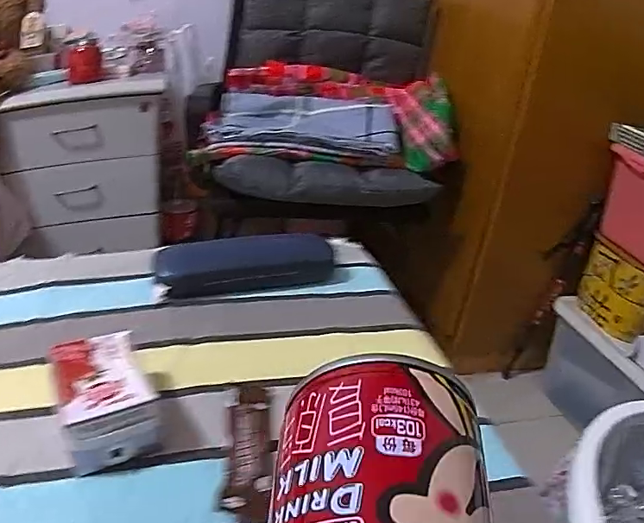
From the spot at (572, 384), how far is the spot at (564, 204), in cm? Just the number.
39.4
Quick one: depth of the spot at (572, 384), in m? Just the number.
1.045
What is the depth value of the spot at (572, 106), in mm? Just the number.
905
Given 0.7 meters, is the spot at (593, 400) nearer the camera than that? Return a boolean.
False
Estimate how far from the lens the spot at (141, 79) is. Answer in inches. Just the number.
42.3
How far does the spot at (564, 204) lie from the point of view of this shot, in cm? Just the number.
101.0
